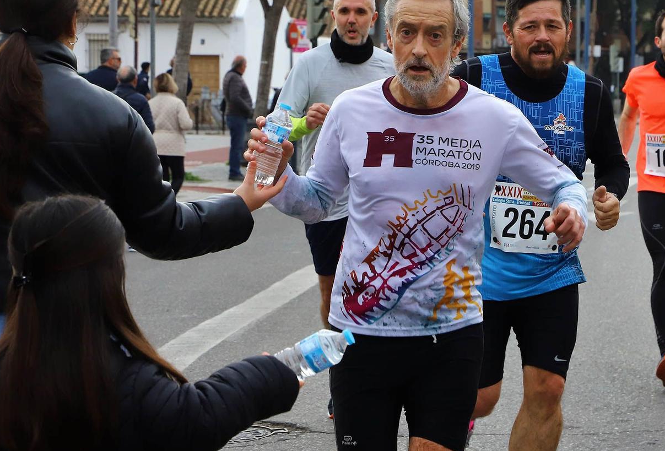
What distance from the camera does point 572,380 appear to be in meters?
8.08

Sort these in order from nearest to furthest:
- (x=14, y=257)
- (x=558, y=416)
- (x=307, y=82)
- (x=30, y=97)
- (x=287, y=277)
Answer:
(x=14, y=257)
(x=30, y=97)
(x=558, y=416)
(x=307, y=82)
(x=287, y=277)

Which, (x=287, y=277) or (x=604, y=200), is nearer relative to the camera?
(x=604, y=200)

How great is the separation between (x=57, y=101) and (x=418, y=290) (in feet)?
3.95

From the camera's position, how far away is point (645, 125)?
27.5 feet

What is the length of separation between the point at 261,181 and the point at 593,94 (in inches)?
71.4

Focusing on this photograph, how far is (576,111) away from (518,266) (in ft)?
1.99

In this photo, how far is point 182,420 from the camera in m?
2.72

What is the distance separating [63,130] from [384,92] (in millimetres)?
1179

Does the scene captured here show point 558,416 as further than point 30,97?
Yes

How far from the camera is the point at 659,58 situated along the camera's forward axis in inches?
343

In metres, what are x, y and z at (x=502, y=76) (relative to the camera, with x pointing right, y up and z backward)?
(0.62, 0.54, -5.27)

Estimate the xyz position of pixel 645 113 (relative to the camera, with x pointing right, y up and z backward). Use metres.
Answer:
(1.81, 0.65, -8.34)

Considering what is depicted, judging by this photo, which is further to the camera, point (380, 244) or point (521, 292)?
point (521, 292)

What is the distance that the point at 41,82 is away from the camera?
133 inches

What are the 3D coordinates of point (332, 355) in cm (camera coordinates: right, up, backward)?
(0, -27, -296)

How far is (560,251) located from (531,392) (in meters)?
0.50

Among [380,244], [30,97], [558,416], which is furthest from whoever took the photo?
[558,416]

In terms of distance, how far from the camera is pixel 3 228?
3.42 m

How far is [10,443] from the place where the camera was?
105 inches

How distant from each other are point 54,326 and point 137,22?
39.1 m

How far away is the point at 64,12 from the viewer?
137 inches

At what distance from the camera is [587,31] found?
62.4 m
